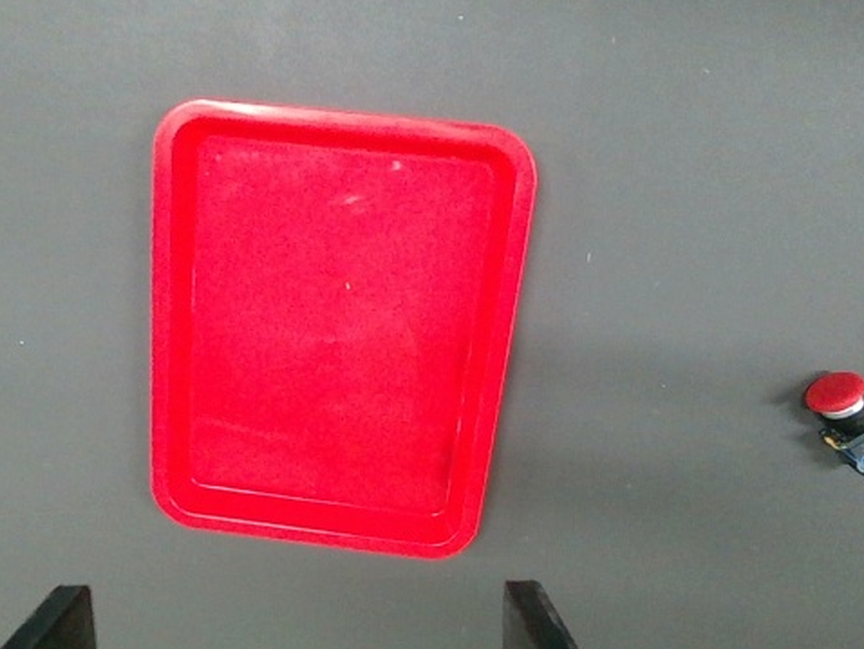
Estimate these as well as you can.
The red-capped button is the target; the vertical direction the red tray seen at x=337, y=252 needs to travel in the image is down.
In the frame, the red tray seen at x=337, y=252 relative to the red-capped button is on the left.
